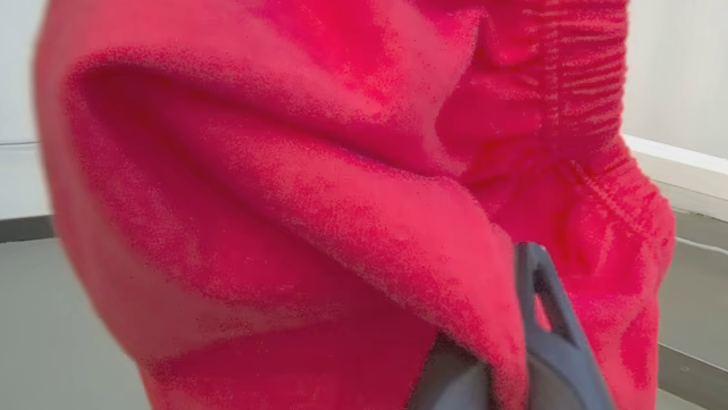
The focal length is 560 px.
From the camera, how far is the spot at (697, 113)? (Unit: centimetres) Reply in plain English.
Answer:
The spot at (697, 113) is at a depth of 84.1 centimetres.
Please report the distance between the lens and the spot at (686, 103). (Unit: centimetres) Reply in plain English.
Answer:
The spot at (686, 103) has a depth from the camera of 85.1 centimetres.
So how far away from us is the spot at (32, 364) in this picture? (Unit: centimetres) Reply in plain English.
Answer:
The camera is separated from the spot at (32, 364) by 83.6 centimetres.
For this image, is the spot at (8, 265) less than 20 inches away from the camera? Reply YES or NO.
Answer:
NO
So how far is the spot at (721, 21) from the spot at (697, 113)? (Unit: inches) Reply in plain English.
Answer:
A string stretched from the spot at (721, 21) to the spot at (697, 113) would measure 6.0 inches.
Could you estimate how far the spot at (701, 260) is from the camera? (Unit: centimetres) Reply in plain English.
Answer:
The range from the camera to the spot at (701, 260) is 74.9 centimetres.
